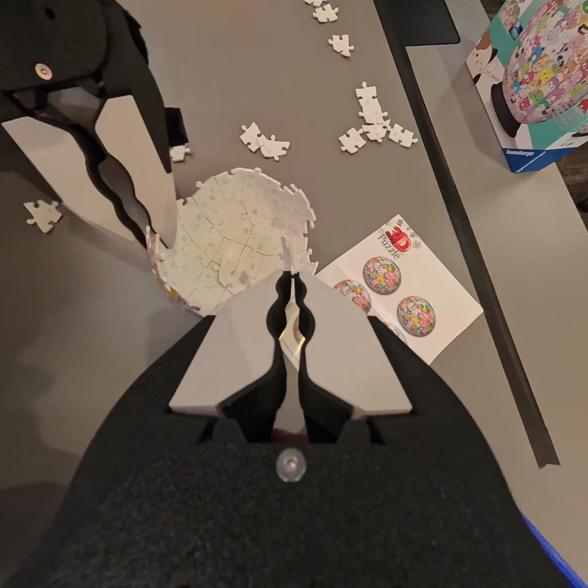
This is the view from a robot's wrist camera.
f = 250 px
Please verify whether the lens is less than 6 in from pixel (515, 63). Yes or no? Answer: no
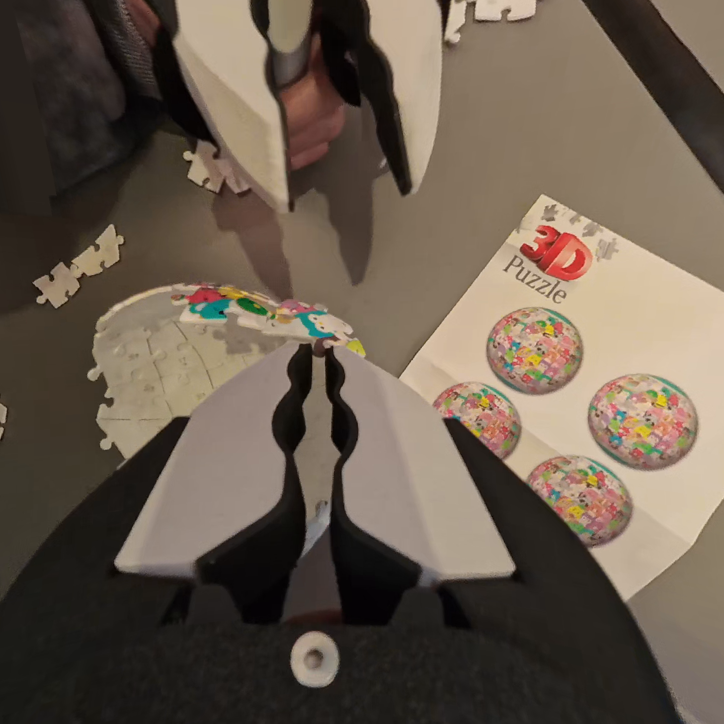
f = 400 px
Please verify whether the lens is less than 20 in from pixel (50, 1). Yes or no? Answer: yes
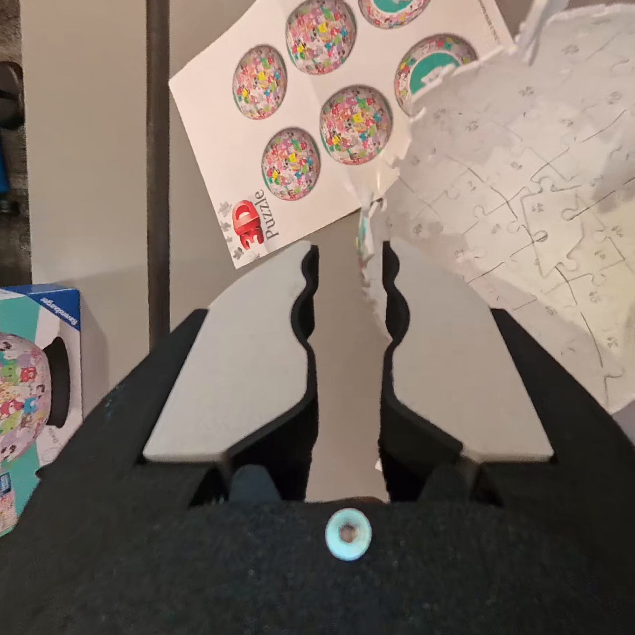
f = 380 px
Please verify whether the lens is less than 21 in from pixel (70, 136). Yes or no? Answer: yes
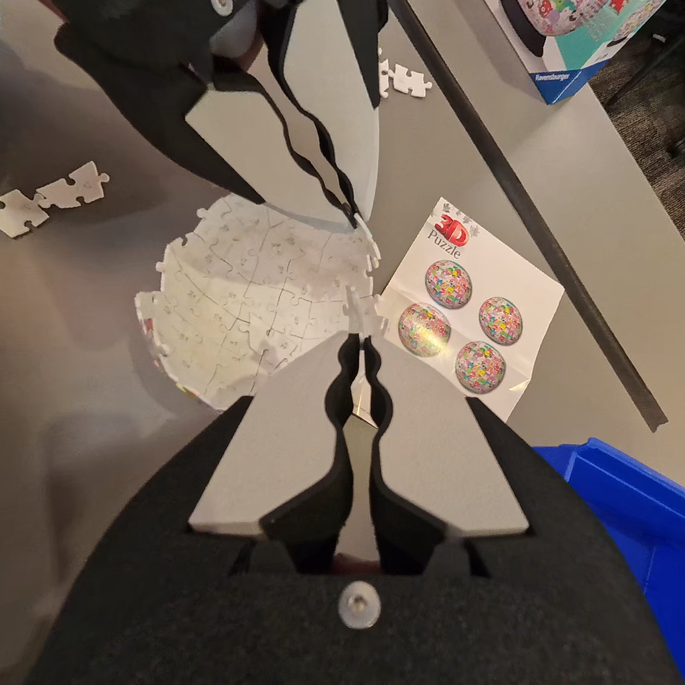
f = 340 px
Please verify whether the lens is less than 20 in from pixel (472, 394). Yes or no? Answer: yes
